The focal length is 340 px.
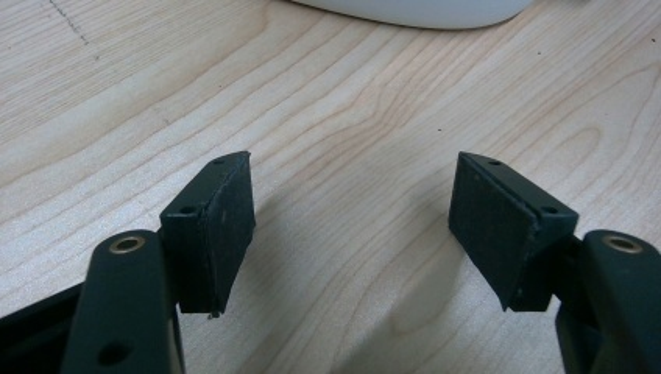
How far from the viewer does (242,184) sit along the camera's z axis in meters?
0.088

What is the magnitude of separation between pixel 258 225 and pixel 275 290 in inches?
0.82

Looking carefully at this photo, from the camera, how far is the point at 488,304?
3.74 inches

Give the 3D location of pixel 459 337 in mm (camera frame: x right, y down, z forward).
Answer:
(35, 41, 91)

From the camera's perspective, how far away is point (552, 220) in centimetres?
6.4

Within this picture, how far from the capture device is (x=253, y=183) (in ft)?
0.364

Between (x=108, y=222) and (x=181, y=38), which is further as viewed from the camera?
(x=181, y=38)

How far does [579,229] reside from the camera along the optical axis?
0.346ft

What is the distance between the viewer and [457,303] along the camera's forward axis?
0.095 meters

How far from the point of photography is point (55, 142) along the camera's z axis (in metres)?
0.116

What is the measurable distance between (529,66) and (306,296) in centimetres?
12.4

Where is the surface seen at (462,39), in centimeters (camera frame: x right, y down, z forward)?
(5.6, -6.1, 14.0)

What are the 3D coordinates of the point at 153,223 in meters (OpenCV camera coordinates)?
(-0.054, 0.012, 0.104)

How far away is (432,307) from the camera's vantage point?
0.310 ft

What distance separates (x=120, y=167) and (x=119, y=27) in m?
0.068

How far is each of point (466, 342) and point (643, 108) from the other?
11.4 cm

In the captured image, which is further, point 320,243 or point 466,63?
point 466,63

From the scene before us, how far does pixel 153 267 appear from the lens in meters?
0.060

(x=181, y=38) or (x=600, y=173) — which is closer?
(x=600, y=173)

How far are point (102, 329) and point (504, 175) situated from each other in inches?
3.31

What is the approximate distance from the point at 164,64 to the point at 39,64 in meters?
0.048
